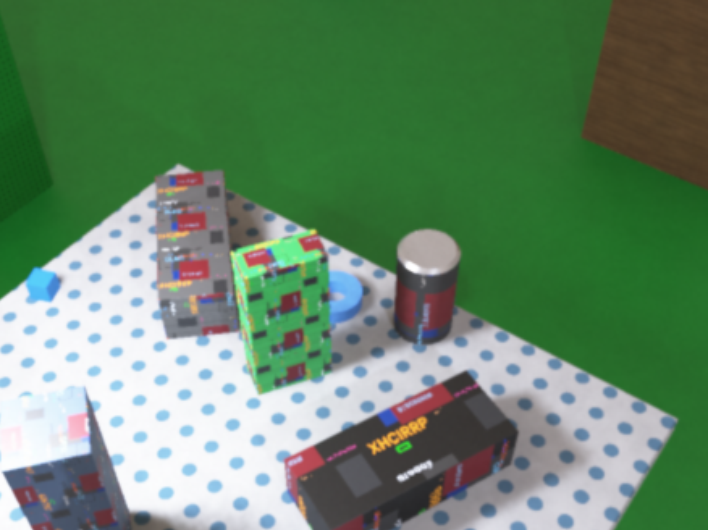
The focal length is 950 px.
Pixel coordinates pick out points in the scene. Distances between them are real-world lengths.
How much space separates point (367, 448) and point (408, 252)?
214mm

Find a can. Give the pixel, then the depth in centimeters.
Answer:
(425, 286), 98.4 centimeters

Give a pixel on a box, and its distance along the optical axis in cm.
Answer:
(400, 462), 87.8 cm

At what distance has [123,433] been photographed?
97.4 centimetres

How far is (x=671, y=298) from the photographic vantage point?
2099 millimetres

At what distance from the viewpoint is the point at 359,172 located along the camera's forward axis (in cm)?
239.6

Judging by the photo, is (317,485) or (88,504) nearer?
(88,504)

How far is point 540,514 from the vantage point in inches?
35.72

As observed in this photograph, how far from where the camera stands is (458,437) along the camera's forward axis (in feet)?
2.949

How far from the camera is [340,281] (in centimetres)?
109.9

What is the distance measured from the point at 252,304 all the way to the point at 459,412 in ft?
0.743

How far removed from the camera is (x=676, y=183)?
237.0cm

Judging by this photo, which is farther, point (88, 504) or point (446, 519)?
point (446, 519)

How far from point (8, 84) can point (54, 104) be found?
47.1 cm

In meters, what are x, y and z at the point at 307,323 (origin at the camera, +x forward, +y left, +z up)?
(0.957, 0.046, -0.060)

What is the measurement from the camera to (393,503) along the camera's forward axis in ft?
2.821

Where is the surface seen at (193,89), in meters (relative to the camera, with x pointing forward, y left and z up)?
(2.634, 0.436, 0.472)

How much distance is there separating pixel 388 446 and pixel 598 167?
1.683 meters

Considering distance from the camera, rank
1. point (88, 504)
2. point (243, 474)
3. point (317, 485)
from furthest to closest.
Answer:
point (243, 474)
point (317, 485)
point (88, 504)
